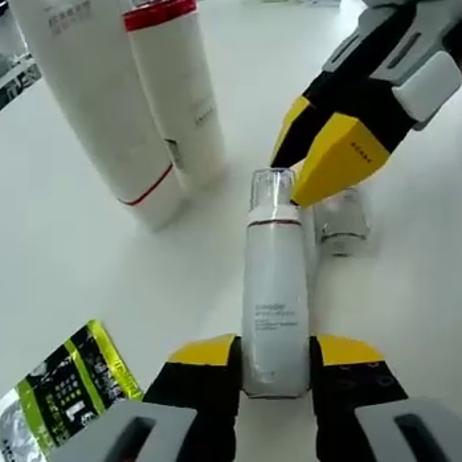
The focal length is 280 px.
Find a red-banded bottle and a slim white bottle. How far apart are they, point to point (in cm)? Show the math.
Red-banded bottle: pixel (172, 72), depth ≈ 13.2 cm
Slim white bottle: pixel (276, 303), depth ≈ 10.5 cm
Offset in the image plane ≈ 12.4 cm
Depth offset = 13.2 - 10.5 = 2.7 cm
Straight-line distance = sqrt(offset in the image plane^2 + depth offset^2) = sqrt(12.4^2 + 2.7^2) = 12.7 cm
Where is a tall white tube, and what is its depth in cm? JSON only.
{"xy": [86, 58], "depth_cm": 8.9}
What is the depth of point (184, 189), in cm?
18.9
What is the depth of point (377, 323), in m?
0.13
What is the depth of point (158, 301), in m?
0.14
